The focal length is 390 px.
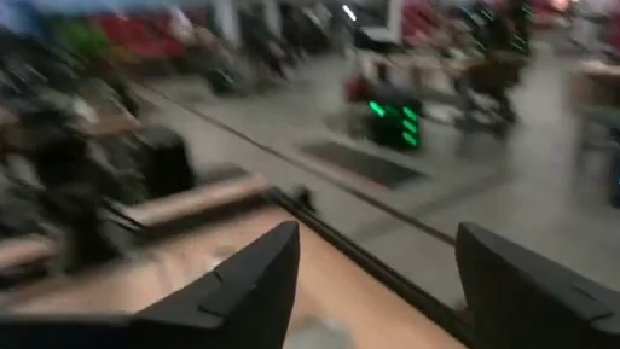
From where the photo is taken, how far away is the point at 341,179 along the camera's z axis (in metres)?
2.96

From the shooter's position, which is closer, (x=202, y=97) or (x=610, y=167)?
(x=610, y=167)

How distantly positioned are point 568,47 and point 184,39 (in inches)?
169.20

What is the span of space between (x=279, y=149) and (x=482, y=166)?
1.73 meters

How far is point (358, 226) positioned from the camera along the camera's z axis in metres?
2.31

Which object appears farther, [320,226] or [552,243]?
[552,243]

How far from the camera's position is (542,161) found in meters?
2.93

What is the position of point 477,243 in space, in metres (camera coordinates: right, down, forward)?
(0.040, 0.016, 0.090)

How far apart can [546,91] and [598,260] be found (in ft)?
9.49

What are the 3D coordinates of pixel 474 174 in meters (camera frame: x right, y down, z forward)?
(1.209, 0.001, 2.811)

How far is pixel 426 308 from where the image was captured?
20.13 inches

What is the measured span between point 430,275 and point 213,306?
193.5cm

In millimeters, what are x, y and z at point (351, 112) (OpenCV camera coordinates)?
(456, -672, 4297)

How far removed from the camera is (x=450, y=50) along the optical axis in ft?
11.02

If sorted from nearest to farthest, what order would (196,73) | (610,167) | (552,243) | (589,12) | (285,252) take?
1. (285,252)
2. (552,243)
3. (610,167)
4. (589,12)
5. (196,73)

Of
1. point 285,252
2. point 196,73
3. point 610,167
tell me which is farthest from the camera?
point 196,73

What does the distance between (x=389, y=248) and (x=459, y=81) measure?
1.81 meters

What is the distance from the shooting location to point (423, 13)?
3.65 metres

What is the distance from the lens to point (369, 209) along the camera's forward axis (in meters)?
2.50

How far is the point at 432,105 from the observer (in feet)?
12.35

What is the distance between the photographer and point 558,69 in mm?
3918

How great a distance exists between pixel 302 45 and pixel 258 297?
5.26m

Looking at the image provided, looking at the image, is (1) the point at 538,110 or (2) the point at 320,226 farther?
(1) the point at 538,110
